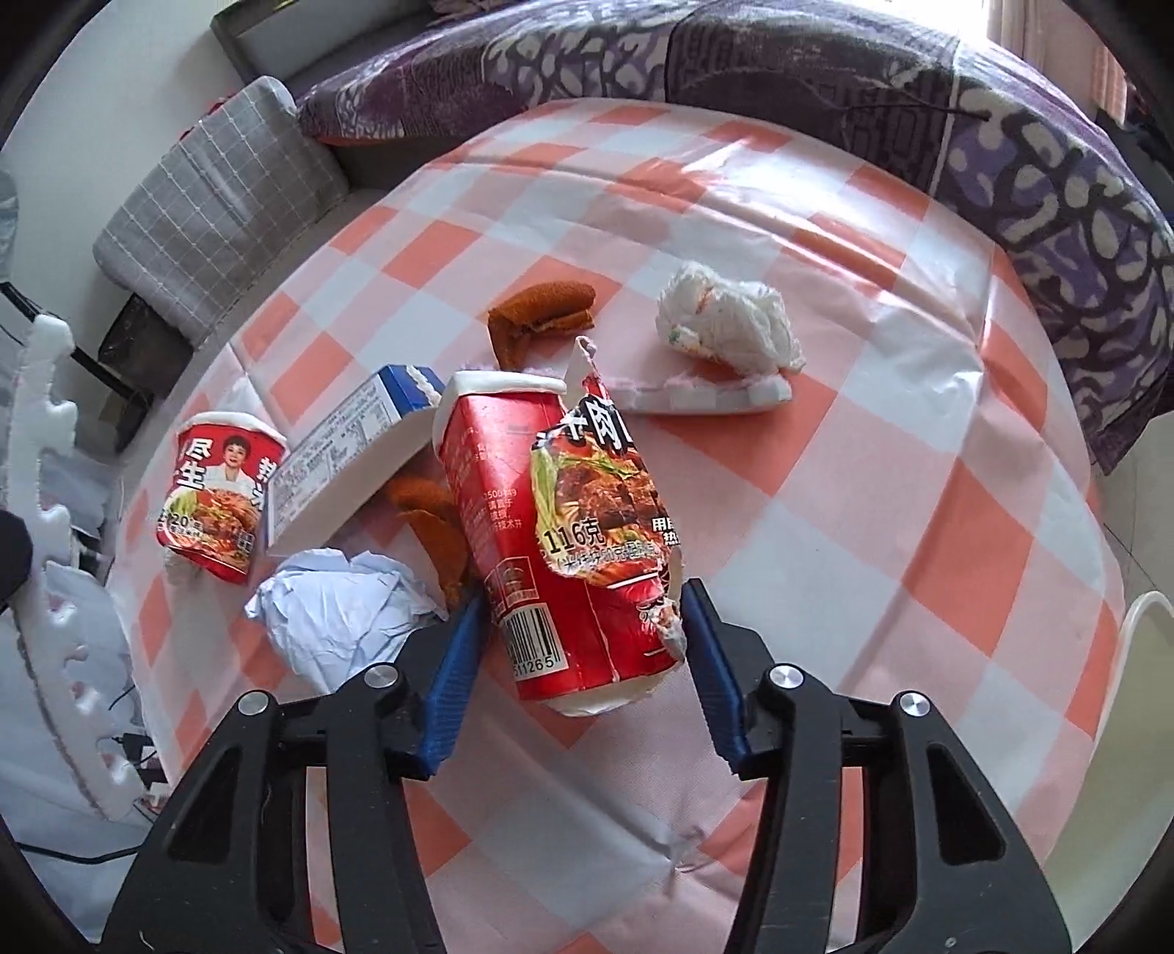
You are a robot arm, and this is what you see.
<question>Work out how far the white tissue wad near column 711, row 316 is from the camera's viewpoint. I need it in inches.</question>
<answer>5.9 in</answer>
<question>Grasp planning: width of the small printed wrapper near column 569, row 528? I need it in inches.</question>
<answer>1.9 in</answer>
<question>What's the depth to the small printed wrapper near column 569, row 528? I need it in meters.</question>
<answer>0.098 m</answer>
